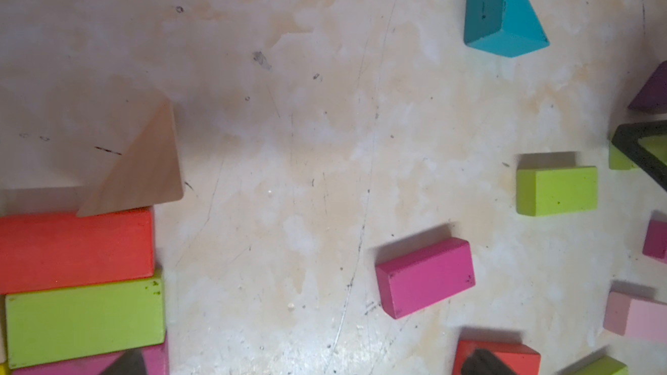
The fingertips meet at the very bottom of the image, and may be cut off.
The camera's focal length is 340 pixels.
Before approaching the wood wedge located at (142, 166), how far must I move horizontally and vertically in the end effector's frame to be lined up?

6.7 cm left and 2.8 cm up

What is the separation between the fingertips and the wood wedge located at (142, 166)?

9.8 cm

